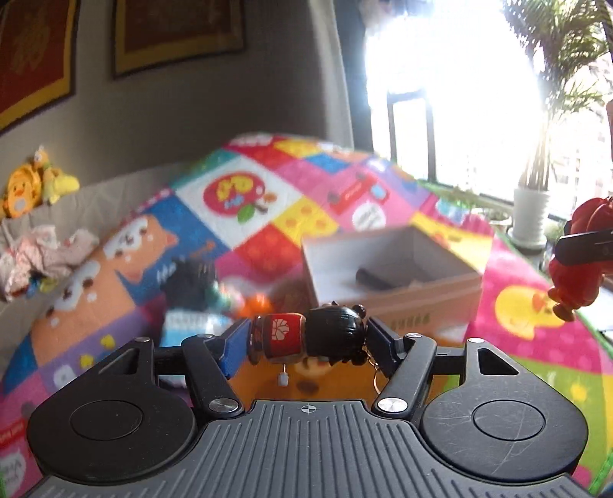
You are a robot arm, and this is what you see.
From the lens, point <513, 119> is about 67in away.
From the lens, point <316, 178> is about 24in away.
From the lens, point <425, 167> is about 112in away.
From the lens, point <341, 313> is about 6in away.
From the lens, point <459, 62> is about 75in away.
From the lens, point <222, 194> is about 22in away.
